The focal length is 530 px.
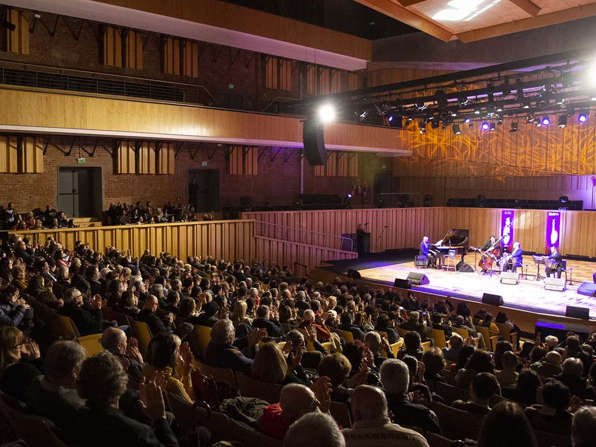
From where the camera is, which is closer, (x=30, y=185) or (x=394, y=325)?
(x=394, y=325)

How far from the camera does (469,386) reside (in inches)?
181

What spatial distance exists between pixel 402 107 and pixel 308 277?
236 inches

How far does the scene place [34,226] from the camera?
39.8 ft

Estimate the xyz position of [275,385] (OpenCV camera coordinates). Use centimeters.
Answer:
(-17, 111, 362)

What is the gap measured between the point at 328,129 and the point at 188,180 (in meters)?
5.10

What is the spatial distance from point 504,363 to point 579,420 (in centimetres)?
238

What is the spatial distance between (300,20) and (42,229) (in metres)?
12.3

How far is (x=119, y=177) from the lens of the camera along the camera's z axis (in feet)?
51.3

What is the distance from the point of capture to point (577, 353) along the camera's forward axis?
6604 mm

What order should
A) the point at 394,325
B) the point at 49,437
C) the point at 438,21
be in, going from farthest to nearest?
1. the point at 438,21
2. the point at 394,325
3. the point at 49,437

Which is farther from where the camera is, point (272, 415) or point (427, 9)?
point (427, 9)

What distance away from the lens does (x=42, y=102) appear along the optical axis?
11.9m

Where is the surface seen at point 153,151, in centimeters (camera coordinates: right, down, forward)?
(-460, -229, 1625)

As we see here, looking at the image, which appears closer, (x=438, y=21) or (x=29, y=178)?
(x=438, y=21)

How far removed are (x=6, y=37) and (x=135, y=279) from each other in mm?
9625

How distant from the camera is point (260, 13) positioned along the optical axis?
54.1 feet

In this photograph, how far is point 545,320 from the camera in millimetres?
11291

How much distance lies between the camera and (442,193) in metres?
23.3

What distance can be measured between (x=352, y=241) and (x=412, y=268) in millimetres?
2881

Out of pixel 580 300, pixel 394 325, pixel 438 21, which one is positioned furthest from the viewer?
pixel 580 300

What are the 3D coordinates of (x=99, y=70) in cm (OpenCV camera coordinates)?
(-581, -449, 1472)

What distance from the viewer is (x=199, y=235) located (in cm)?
1547
